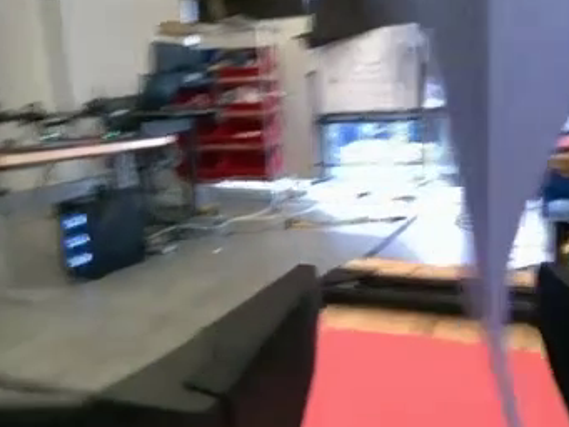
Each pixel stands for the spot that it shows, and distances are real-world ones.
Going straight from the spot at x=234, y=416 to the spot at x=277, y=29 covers 16.0 feet.
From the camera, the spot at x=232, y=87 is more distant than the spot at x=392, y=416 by 14.4 feet.
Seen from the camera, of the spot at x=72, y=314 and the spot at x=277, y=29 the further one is the spot at x=277, y=29.
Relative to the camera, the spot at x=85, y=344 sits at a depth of 8.5 feet.
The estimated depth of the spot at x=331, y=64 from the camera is 14.9 feet.
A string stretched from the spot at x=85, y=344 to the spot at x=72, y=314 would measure 1.5 feet.
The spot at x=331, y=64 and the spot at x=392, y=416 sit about 14.3 feet from each other.
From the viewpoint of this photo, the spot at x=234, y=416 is 0.2 feet away.
